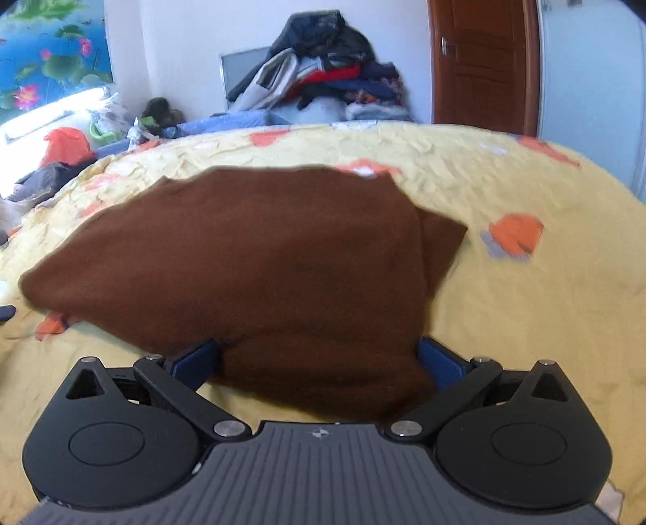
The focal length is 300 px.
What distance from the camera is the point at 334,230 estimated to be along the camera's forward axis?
18.6cm

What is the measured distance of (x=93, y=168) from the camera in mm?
601

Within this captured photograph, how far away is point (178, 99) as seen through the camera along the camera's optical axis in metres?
2.447

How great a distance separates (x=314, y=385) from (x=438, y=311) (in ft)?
0.291

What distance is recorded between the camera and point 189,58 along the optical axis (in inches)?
85.07

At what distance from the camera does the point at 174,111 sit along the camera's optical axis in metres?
2.487

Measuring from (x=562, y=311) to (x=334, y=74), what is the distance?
200.9 cm

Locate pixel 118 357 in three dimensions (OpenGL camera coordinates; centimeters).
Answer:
(-11.3, -4.7, -13.7)

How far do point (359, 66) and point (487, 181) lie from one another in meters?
1.844

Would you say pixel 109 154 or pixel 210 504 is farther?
pixel 109 154

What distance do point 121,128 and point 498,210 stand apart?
8.986 ft

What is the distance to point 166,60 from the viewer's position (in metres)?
2.182

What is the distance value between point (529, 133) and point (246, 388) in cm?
163.7

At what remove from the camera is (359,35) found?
1.675 meters

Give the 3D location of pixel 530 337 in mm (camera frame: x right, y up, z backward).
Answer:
(121, -37, -140)

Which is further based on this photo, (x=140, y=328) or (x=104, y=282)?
(x=104, y=282)

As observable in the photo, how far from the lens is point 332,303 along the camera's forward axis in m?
0.140

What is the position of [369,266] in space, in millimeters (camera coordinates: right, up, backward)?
(26, 3, -156)

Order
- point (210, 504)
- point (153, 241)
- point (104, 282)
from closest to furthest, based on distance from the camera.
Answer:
point (210, 504) < point (104, 282) < point (153, 241)

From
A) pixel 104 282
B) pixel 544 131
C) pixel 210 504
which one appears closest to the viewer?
pixel 210 504

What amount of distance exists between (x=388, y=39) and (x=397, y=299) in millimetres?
2524

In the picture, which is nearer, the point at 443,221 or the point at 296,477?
the point at 296,477

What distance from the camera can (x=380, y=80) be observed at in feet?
5.938
